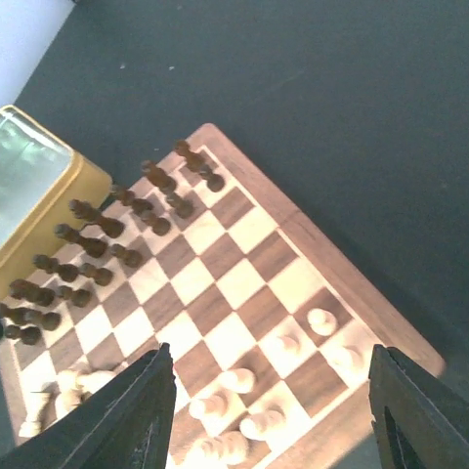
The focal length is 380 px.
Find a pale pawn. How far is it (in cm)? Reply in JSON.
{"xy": [257, 427], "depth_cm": 21.0}
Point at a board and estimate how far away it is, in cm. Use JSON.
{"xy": [235, 277], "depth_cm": 28.8}
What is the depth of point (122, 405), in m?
0.064
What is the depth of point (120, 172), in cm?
41.8
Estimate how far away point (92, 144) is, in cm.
45.7
